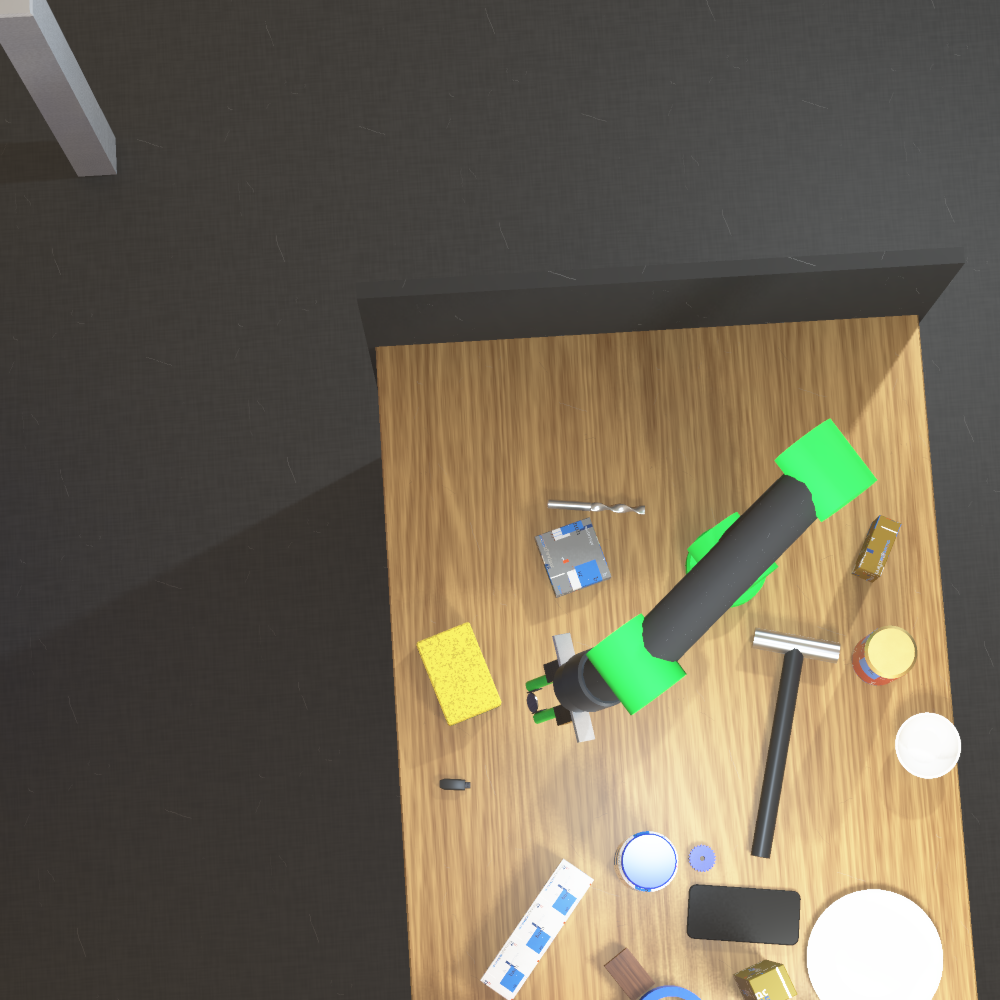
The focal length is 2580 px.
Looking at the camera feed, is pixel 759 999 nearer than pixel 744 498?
Yes

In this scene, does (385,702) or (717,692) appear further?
(385,702)

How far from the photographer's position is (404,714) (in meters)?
3.305

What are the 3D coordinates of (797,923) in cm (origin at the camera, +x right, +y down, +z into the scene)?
(37.6, 53.5, 325.9)

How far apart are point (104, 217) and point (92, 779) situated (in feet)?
3.095

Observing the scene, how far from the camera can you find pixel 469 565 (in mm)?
3334

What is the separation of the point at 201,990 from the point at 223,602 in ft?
2.066

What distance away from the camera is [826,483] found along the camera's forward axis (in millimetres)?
2838

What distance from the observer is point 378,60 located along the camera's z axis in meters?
4.392

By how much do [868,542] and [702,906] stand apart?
507 millimetres

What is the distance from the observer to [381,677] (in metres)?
4.236

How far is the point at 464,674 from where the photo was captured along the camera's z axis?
327.6 centimetres

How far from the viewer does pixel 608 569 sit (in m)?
3.305

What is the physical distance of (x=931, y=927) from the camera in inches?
127.99

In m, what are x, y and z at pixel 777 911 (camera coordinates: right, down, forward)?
(0.351, 0.521, 3.261)

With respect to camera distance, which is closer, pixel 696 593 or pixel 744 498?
pixel 696 593

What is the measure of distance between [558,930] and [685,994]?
176 mm
